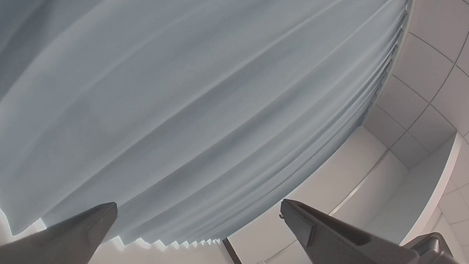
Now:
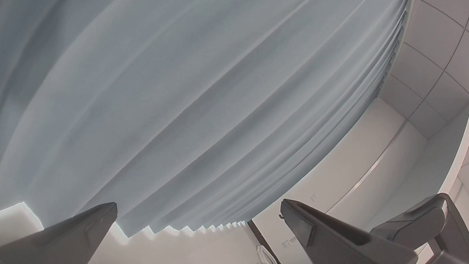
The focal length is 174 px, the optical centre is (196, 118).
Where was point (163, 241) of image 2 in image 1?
[133, 254]
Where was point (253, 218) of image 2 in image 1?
[228, 236]
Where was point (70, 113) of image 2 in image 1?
[47, 111]
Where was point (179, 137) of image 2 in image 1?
[157, 149]
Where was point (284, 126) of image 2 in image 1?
[266, 148]
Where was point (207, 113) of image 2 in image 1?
[188, 128]
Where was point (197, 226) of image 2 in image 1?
[170, 241]
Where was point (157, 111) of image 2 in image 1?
[135, 121]
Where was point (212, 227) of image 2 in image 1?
[185, 243]
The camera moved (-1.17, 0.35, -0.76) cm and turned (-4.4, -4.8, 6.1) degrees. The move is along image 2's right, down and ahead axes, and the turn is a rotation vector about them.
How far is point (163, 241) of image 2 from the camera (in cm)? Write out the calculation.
In image 1: (133, 254)
Lens distortion: too large to triangulate
Estimated depth ~ 92.5 cm
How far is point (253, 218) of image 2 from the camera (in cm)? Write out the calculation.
In image 1: (228, 236)
Lens distortion: too large to triangulate
Estimated depth ~ 219.6 cm
